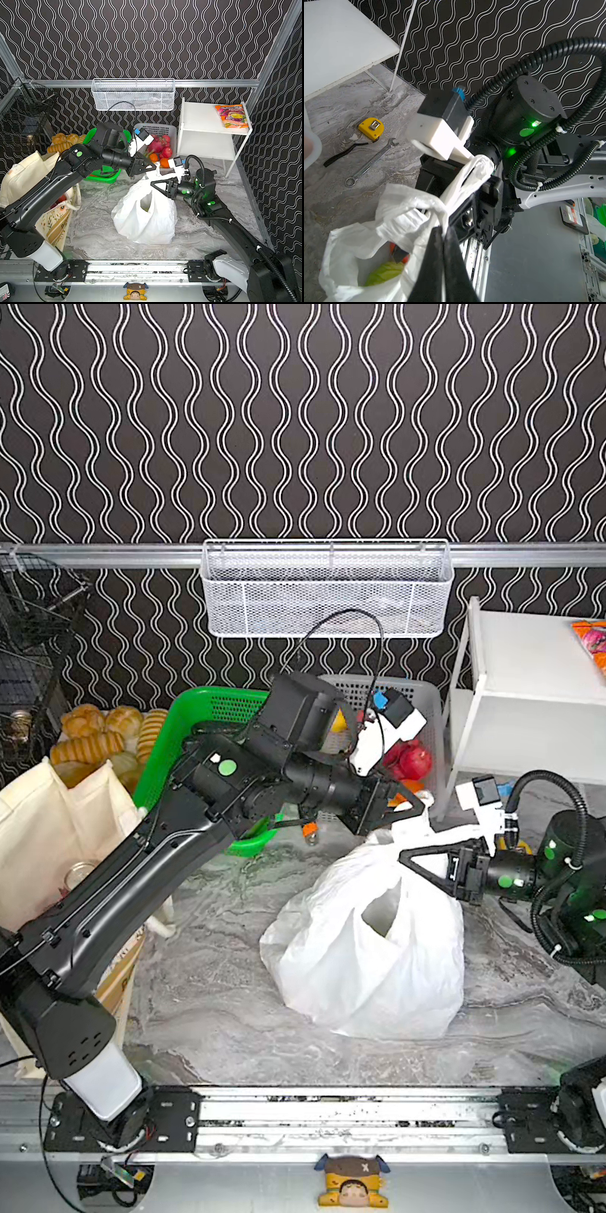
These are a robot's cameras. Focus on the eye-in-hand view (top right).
Operator: please estimate depth for the surface at (564, 239)
I need it in metres.
Robot: Roughly 0.70 m from the viewpoint.
Operator: How far is the surface at (538, 134) from me, looking through this camera, in metres?
Robot: The camera is 0.21 m from the surface at (538, 134).
Operator: What distance separates the surface at (564, 239) from the surface at (462, 73), in metres?
Robot: Best guess: 0.71 m.
Operator: Using depth, how far is the surface at (523, 173) from the surface at (587, 149), in metres?
Robot: Roughly 0.10 m.
